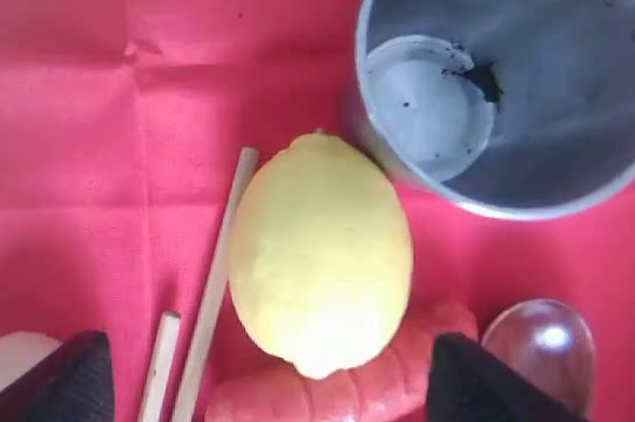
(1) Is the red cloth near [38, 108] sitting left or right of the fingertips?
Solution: Left.
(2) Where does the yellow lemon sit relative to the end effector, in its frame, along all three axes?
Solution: Right 1.3 cm, then up 0.8 cm, then forward 4.3 cm.
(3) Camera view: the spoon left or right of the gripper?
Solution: Right.
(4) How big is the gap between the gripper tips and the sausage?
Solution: 6.9 cm.
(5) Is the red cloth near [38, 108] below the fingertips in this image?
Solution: No.
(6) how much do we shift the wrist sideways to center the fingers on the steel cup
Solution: Right 8.1 cm.
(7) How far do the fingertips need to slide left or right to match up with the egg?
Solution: Left 8.4 cm.
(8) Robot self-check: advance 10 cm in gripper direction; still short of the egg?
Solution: No.
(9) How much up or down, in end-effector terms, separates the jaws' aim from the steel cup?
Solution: Up 4.5 cm.
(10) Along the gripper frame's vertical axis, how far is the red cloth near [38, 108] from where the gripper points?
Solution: Up 3.7 cm.
